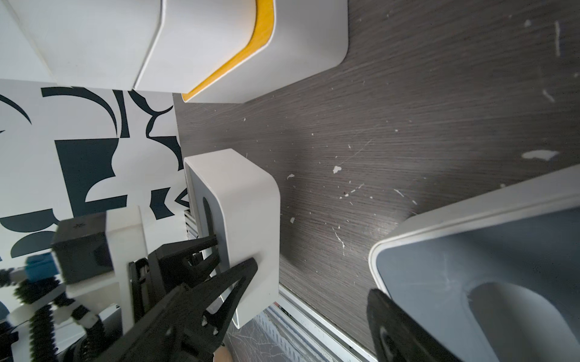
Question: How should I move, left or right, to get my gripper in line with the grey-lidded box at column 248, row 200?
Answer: left

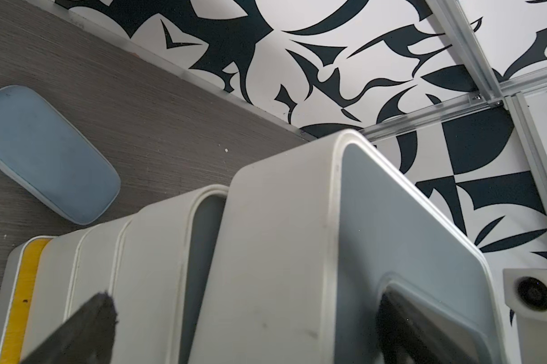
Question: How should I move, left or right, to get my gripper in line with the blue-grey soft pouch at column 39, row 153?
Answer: left

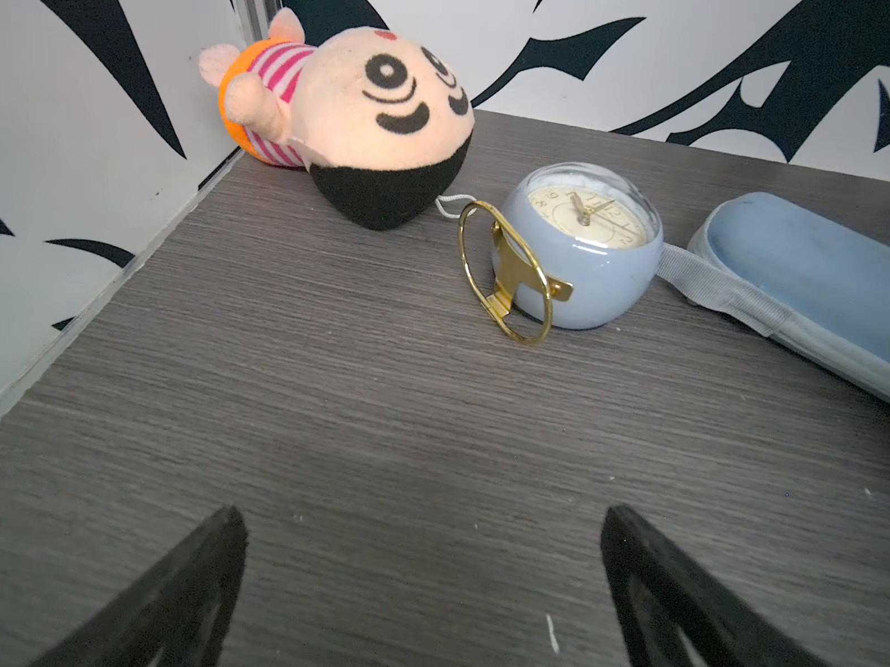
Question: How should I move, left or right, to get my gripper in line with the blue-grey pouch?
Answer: right

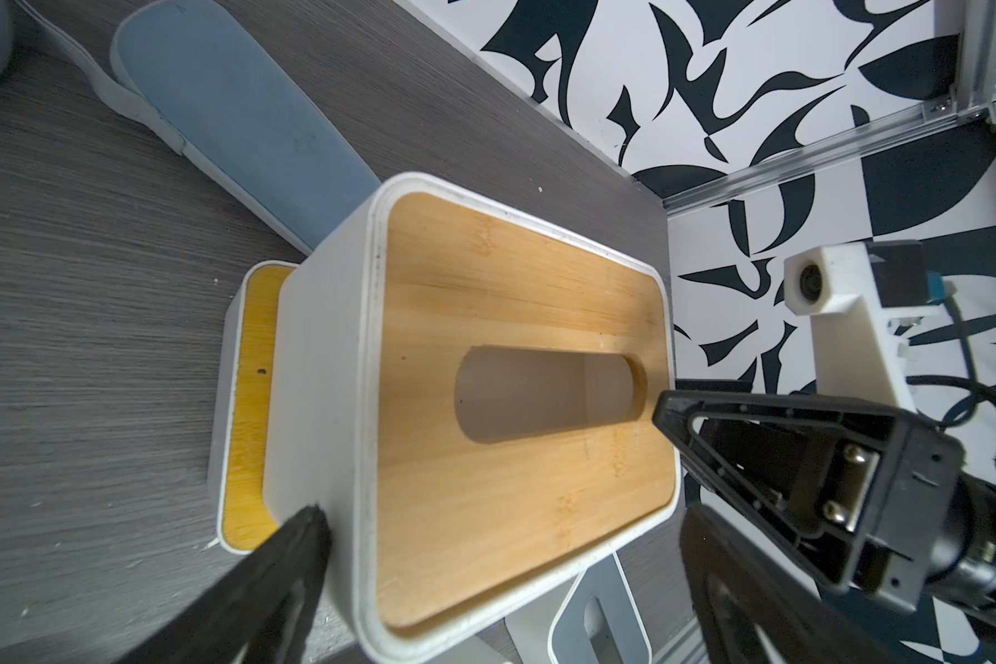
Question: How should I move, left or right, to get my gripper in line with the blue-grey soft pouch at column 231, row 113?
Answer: left

